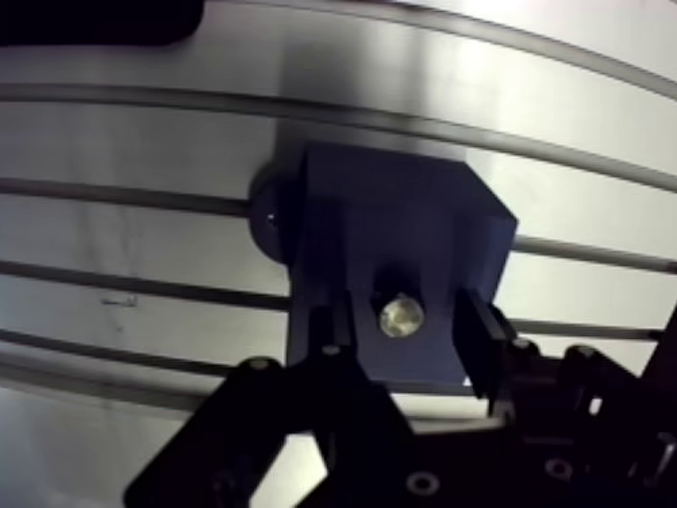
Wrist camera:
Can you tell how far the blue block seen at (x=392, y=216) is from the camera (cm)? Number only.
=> 17.3
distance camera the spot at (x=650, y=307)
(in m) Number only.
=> 0.282
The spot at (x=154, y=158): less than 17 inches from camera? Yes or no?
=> yes
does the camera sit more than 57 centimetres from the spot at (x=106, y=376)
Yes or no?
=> no
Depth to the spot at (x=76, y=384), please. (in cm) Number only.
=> 28.4
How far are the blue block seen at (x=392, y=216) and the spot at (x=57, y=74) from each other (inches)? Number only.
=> 6.6
